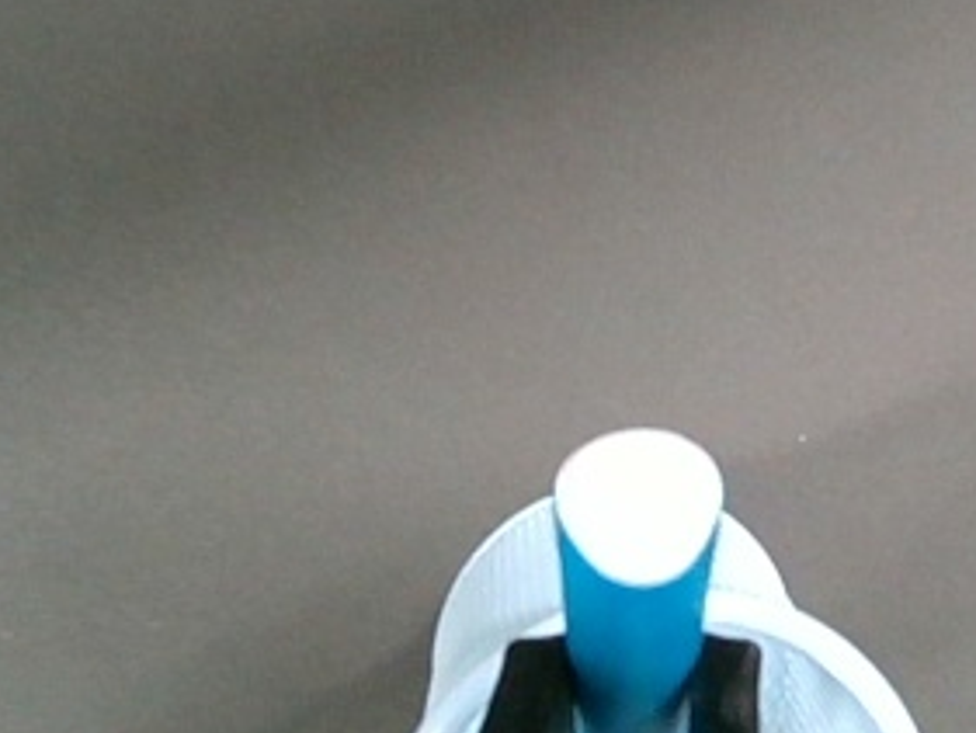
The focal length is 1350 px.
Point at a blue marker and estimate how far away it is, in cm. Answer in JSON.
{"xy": [637, 501], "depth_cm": 12.3}
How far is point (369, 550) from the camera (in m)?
0.29
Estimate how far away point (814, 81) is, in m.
0.31
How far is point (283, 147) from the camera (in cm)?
29.0
